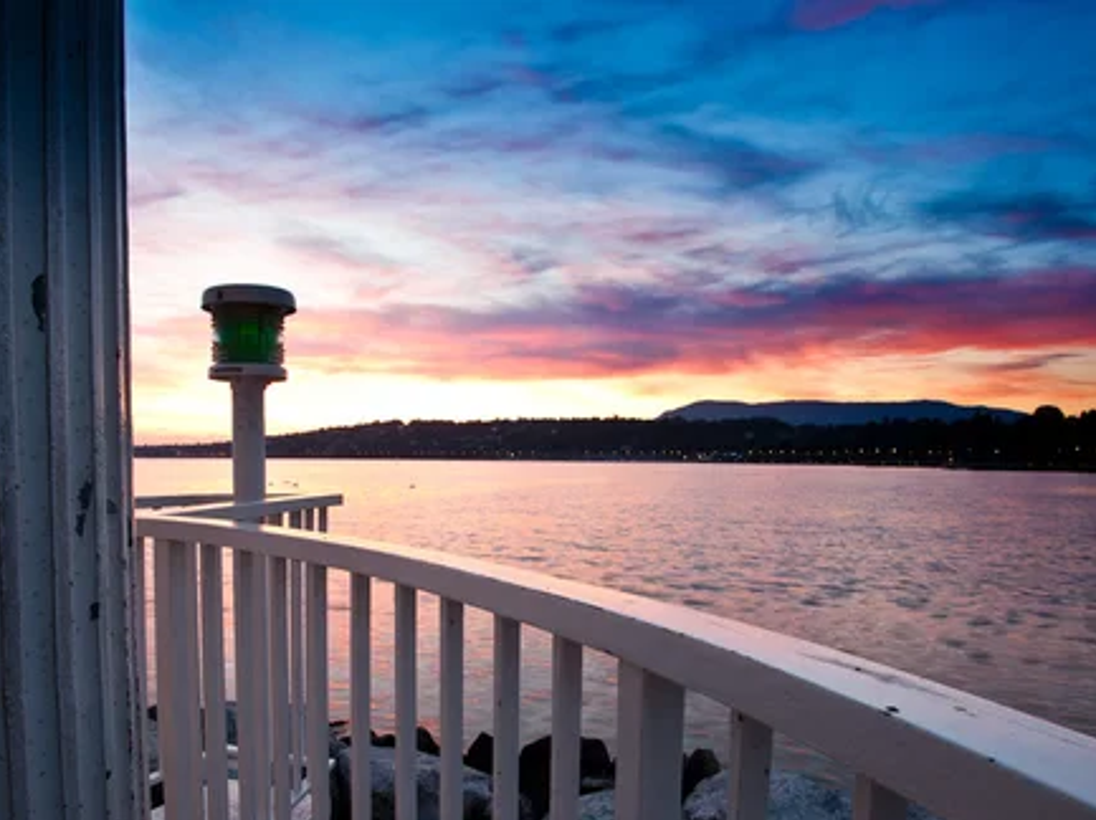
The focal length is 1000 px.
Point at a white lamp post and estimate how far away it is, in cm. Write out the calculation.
Pixel: (246, 368)
Endpoints: (246, 284), (249, 502)
Size in the image = √((249 − 246)² + (502 − 284)²) = 218 px
Real size ≈ 70.8 cm
Depth = focal length × real size ÷ size in the image = 1000 × 70.8 ÷ 218 = 324.8 cm
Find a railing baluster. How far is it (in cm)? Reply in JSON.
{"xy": [216, 757], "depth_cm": 217.6}
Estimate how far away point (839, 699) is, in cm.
105.1
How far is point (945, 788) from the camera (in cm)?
98.2
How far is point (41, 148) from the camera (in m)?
1.221
